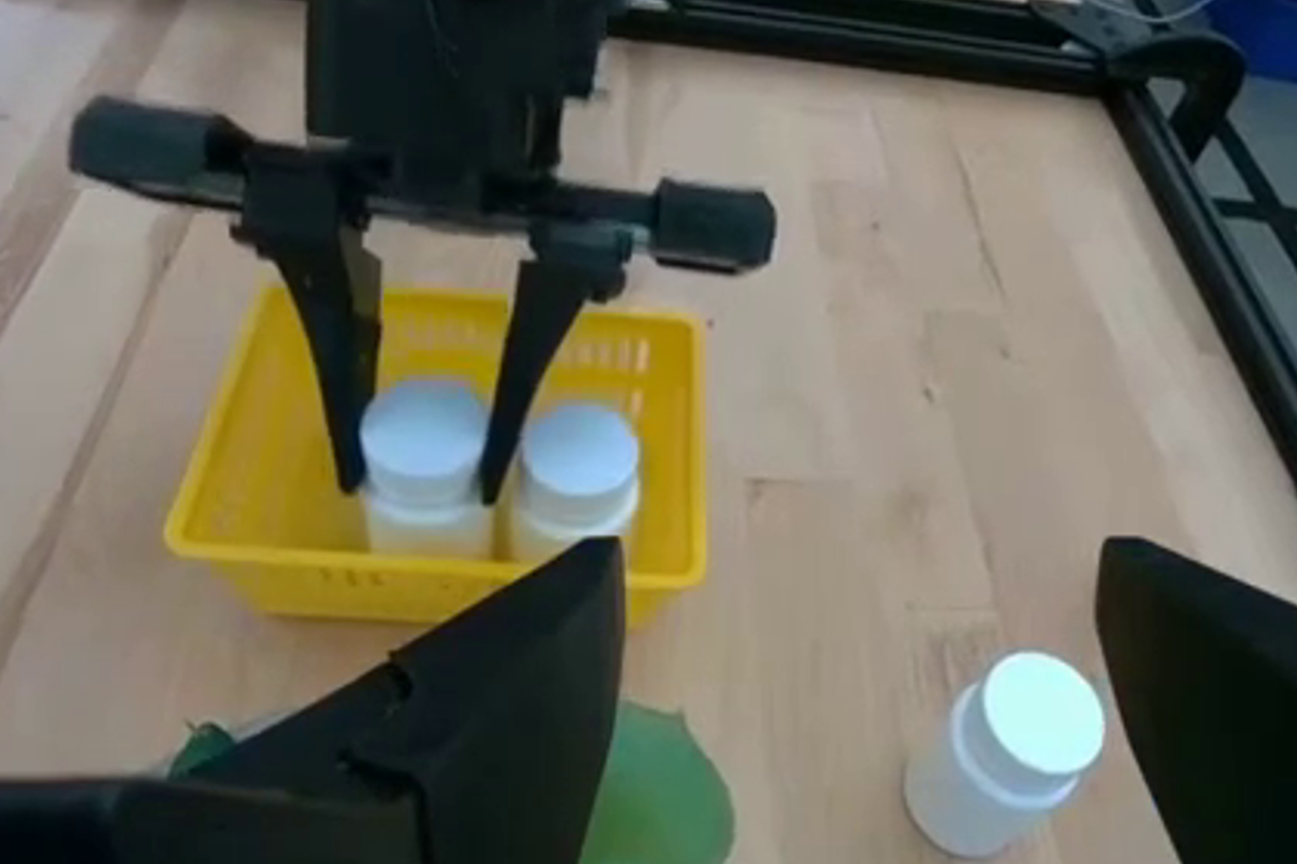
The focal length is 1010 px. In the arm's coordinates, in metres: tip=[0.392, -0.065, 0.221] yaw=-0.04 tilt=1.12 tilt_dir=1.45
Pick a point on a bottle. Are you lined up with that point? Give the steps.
Bottle: at (992, 775)
Going straight down, the gripper lands at: (741, 836)
Error right in the picture ≈ 0.086 m
Error up in the picture ≈ 0.056 m
Picture right, in the arm's axes = (cos(yaw), sin(yaw)) = (cos(-0.04), sin(-0.04)) = (0.999, -0.040)
Picture up, in the arm's axes = (-sin(yaw), cos(yaw)) = (0.040, 0.999)
Move = error right × picture right + error up × picture up = 0.086 × (0.999, -0.040) + 0.056 × (0.040, 0.999) = (0.088, 0.053) m
Goal = tip + move = (0.392, -0.065) + (0.088, 0.053) = (0.480, -0.012) m
Length of the move = √(0.088² + 0.053²) = 0.103 m
Lined up (within 0.02 m)? 0.103 ≥ 0.02, so no
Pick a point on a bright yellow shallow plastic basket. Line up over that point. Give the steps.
Bright yellow shallow plastic basket: at (264, 518)
Going straight down, the gripper lands at: (741, 836)
Error right in the picture ≈ -0.140 m
Error up in the picture ≈ 0.134 m
Picture right, in the arm's axes = (cos(yaw), sin(yaw)) = (cos(-0.04), sin(-0.04)) = (0.999, -0.040)
Picture up, in the arm's axes = (-sin(yaw), cos(yaw)) = (0.040, 0.999)
Move = error right × picture right + error up × picture up = -0.140 × (0.999, -0.040) + 0.134 × (0.040, 0.999) = (-0.135, 0.139) m
Goal = tip + move = (0.392, -0.065) + (-0.135, 0.139) = (0.257, 0.074) m
Length of the move = √((-0.135)² + 0.139²) = 0.194 m
Lined up before moving (within 0.02 m)? 0.194 ≥ 0.02, so no
